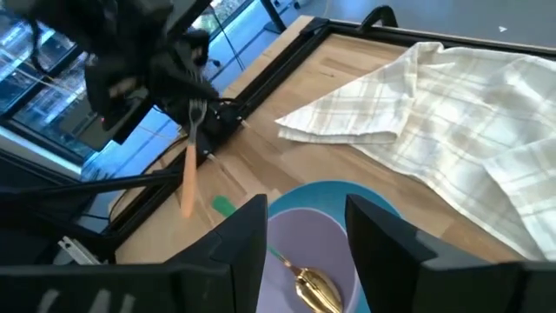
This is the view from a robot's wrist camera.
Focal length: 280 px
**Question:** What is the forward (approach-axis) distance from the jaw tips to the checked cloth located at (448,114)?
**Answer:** around 0.305 m

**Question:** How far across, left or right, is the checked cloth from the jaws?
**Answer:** right by 0.227 m

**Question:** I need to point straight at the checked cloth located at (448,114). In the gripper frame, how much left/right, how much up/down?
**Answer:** right by 0.227 m and down by 0.029 m

